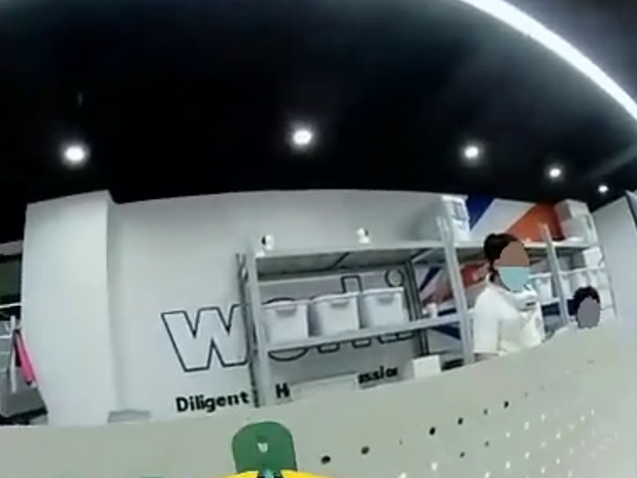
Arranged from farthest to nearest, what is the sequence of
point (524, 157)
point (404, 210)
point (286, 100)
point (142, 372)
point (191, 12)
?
1. point (524, 157)
2. point (404, 210)
3. point (286, 100)
4. point (142, 372)
5. point (191, 12)

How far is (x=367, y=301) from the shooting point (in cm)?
225.0

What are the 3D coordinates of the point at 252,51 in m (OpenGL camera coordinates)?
(-0.378, 1.261, -2.112)

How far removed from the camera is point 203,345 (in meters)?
2.391

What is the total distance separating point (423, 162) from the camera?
11.549 feet

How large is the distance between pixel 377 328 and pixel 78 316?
199.0 centimetres

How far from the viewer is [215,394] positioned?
2.288 meters

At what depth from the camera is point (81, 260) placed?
2093 millimetres

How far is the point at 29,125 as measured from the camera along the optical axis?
1925mm

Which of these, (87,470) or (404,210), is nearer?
(87,470)

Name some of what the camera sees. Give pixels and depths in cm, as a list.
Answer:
- green hook (264, 446): 12.1 cm

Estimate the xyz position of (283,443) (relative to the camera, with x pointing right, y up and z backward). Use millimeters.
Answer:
(-12, -79, -123)

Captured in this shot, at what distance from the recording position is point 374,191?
3387 millimetres

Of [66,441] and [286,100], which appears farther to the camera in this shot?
[286,100]

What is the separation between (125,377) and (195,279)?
0.903m

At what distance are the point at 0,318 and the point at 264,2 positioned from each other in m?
3.390

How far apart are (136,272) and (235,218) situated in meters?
0.905

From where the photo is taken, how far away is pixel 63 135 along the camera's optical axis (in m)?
2.174
